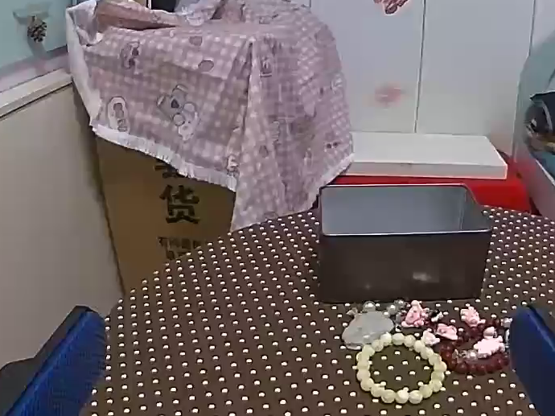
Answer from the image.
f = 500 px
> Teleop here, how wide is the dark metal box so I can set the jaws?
Roughly 144 millimetres.
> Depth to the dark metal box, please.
Roughly 395 millimetres.
